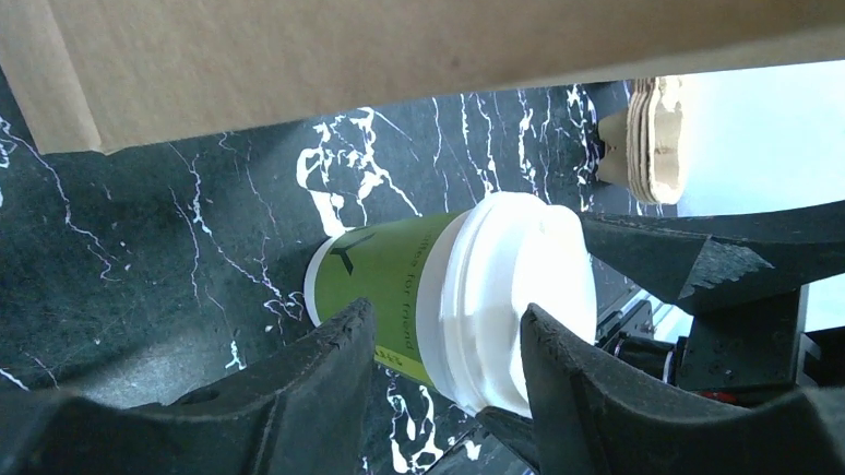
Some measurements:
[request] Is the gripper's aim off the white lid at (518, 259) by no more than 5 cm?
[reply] yes
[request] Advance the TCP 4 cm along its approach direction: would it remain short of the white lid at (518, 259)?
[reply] no
